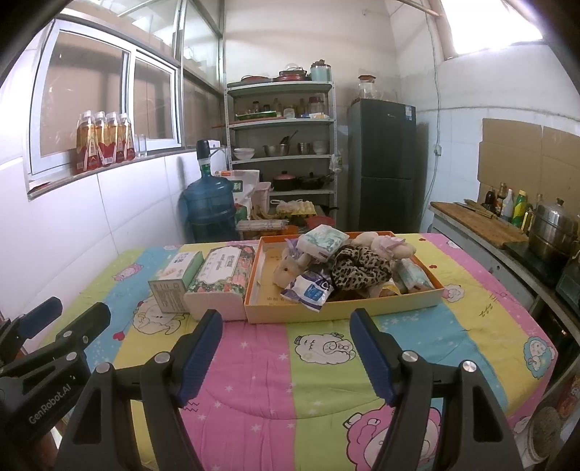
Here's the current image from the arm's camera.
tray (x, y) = (417,301)
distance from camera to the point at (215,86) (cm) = 156.1
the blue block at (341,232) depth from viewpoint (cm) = blue block not visible
